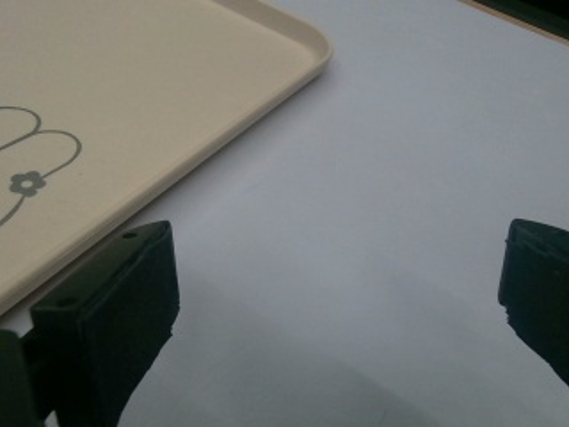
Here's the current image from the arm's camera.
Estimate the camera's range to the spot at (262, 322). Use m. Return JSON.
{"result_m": 0.13}
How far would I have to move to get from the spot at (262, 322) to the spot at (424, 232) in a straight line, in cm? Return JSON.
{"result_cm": 8}
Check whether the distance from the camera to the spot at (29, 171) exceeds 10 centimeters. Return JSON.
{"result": true}
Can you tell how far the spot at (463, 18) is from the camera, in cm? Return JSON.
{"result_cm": 35}
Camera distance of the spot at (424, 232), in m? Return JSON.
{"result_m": 0.17}
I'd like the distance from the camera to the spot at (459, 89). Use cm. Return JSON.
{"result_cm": 26}
